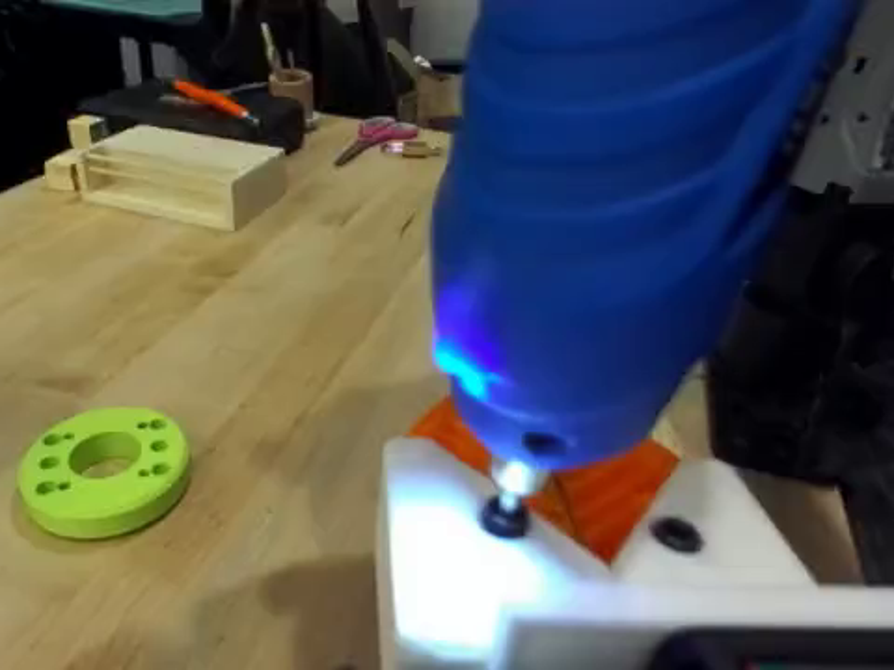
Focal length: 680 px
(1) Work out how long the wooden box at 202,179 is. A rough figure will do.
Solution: 8 inches
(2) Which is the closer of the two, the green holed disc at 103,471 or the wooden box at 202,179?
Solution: the green holed disc
